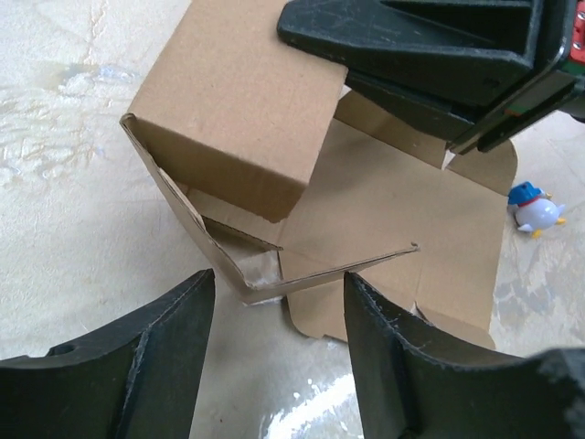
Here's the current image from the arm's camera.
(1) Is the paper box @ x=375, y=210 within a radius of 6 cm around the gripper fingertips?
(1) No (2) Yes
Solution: 1
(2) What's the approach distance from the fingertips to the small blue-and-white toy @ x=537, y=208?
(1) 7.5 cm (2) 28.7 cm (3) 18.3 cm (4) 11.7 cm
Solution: 4
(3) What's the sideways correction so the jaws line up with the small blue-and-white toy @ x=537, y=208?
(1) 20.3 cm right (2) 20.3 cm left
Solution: 1
